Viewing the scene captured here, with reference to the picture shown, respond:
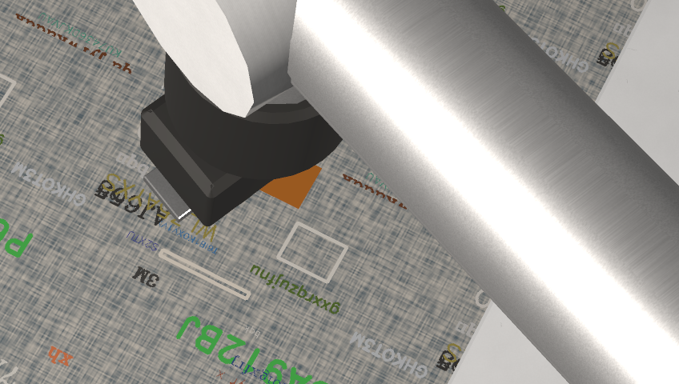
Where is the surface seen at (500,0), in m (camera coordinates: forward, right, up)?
(1.951, 0.150, 0.179)

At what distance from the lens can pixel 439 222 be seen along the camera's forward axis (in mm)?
598

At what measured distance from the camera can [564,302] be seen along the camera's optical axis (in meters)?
0.57

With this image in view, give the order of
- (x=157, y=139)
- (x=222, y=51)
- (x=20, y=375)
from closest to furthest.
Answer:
(x=222, y=51), (x=157, y=139), (x=20, y=375)

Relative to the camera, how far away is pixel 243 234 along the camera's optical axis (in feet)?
6.03

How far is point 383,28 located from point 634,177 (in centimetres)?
8.4

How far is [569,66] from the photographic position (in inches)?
75.83

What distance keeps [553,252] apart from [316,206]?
1286 mm

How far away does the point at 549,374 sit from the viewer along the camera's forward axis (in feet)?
3.75

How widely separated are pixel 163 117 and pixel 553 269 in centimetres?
24.2

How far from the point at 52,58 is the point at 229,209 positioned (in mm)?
1126

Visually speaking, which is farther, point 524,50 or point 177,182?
point 177,182

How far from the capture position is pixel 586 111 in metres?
0.59

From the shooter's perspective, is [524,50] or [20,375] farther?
[20,375]

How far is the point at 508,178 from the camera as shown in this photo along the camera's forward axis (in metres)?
0.58

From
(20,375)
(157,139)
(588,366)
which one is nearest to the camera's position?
(588,366)

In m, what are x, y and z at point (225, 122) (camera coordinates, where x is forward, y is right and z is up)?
(0.718, -0.039, 0.024)

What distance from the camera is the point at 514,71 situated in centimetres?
59.3

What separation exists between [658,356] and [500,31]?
0.11m

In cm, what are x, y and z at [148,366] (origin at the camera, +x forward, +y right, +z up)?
(178.4, -16.3, -14.9)

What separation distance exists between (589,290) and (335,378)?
123.3cm

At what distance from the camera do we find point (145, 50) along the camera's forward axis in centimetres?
190.9
